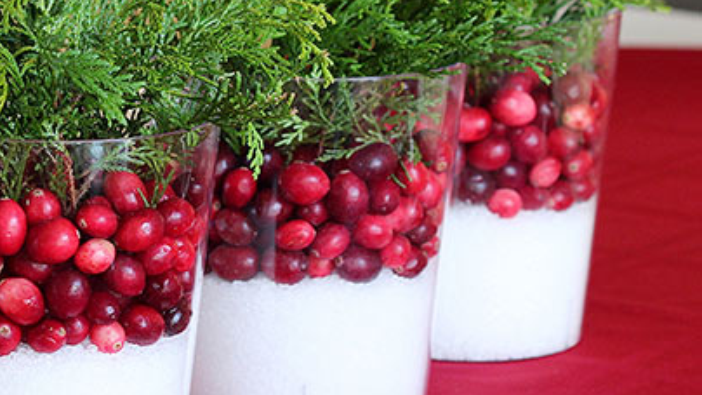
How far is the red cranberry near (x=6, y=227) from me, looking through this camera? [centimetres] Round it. 88 centimetres from the camera.
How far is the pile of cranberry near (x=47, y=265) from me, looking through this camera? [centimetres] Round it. 89 centimetres from the camera.
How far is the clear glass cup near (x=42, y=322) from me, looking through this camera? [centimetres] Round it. 90 centimetres from the camera.
